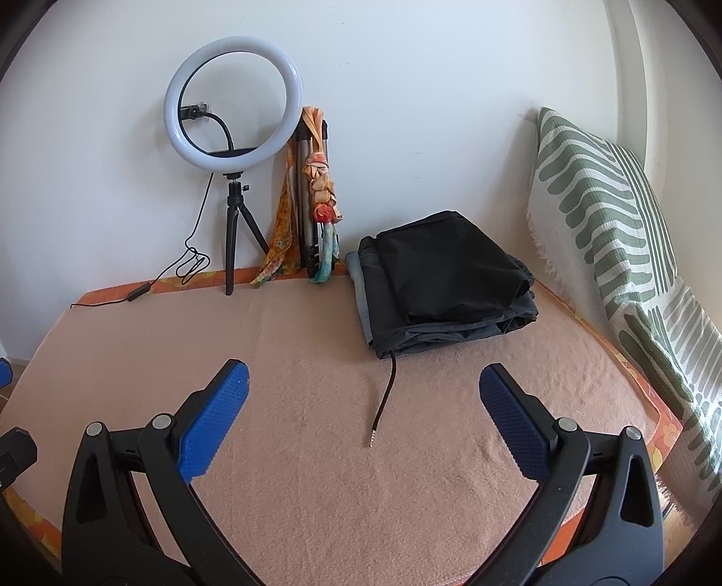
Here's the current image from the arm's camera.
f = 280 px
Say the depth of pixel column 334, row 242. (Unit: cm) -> 51.4 centimeters.
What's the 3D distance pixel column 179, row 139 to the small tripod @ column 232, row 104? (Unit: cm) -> 12.9 centimeters.
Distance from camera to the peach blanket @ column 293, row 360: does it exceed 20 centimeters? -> Yes.
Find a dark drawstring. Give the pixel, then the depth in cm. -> column 386, row 396, 29.6 centimeters
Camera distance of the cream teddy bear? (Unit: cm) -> I don't see the cream teddy bear anywhere in the frame.
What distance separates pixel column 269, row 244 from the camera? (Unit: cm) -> 56.7 centimeters.
